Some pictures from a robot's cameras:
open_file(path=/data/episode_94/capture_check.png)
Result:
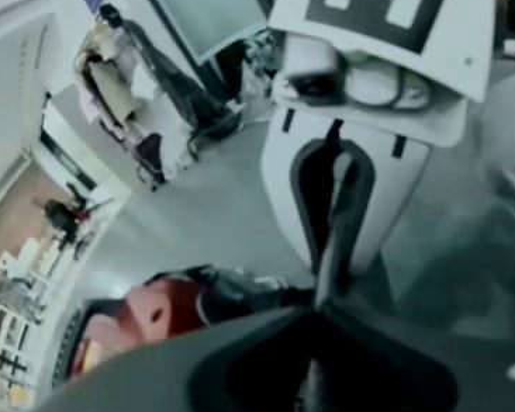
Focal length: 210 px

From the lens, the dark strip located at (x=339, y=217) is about 142 millimeters away.
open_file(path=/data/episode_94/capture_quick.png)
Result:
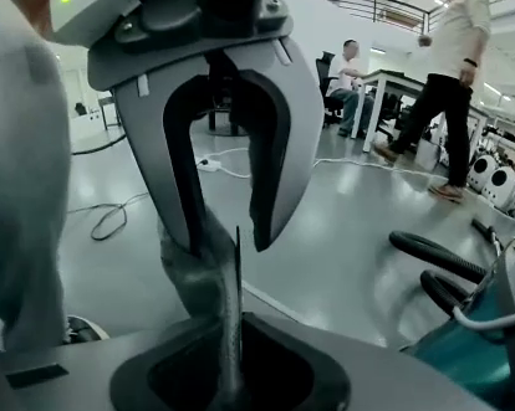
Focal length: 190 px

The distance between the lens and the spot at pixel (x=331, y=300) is 399 millimeters.
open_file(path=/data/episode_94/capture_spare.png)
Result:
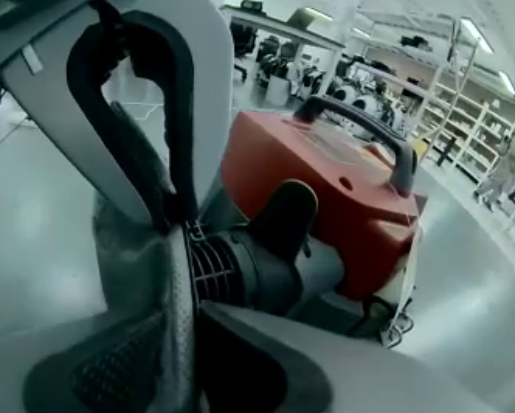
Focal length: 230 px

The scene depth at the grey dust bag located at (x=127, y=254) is 110 millimeters.
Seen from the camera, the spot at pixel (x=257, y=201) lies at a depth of 182 millimeters.
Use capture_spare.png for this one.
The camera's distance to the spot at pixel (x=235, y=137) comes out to 203 millimeters.
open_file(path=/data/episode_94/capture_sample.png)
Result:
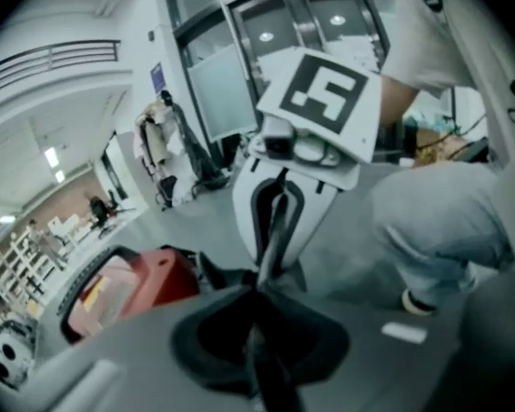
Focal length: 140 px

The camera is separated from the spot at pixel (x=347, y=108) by 77 millimeters.
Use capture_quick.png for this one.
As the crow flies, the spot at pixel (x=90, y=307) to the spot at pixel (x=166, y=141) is 473 millimeters.
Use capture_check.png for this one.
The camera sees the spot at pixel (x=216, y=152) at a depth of 1658 millimeters.
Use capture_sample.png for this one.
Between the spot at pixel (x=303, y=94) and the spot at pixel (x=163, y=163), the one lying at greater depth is the spot at pixel (x=163, y=163).
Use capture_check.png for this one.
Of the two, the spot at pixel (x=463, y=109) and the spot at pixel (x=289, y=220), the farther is the spot at pixel (x=289, y=220).
